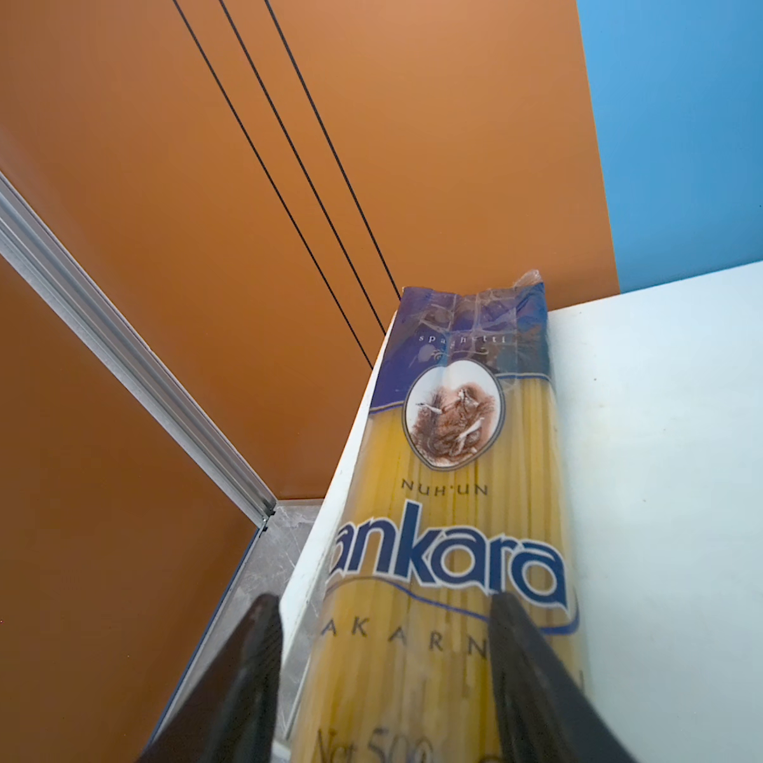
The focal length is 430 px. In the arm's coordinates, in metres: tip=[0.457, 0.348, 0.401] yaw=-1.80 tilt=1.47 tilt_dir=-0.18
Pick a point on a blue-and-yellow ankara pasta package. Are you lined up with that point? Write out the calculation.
Blue-and-yellow ankara pasta package: at (454, 515)
Going straight down, the gripper lands at: (425, 653)
Offset right in the image ≈ 0.011 m
Offset up in the image ≈ 0.035 m
Image right, in the arm's axes = (cos(yaw), sin(yaw)) = (cos(-1.80), sin(-1.80)) = (-0.227, -0.974)
Image up, in the arm's axes = (-sin(yaw), cos(yaw)) = (0.974, -0.227)
Move = offset right × image right + offset up × image up = 0.011 × (-0.227, -0.974) + 0.035 × (0.974, -0.227) = (0.032, -0.019) m
New position = tip + move = (0.457, 0.348) + (0.032, -0.019) = (0.489, 0.329) m
Length of the move = √(0.032² + (-0.019)²) = 0.037 m
Lined up (within 0.02 m)? 0.037 ≥ 0.02, so no
